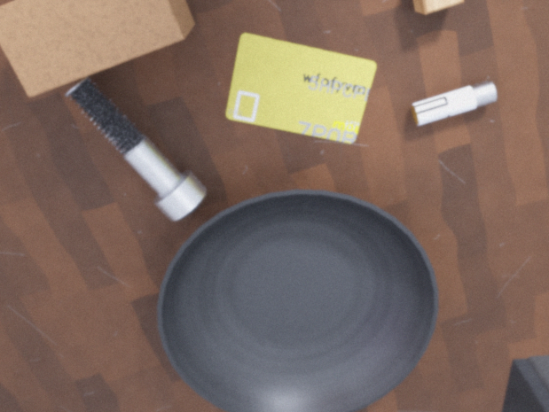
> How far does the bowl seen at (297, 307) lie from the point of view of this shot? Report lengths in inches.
16
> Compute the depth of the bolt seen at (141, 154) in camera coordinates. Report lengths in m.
0.34
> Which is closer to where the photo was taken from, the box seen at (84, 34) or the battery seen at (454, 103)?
box
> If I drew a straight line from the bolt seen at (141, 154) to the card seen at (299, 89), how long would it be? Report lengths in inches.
4
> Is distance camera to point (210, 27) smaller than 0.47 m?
yes
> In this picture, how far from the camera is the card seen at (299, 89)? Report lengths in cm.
35
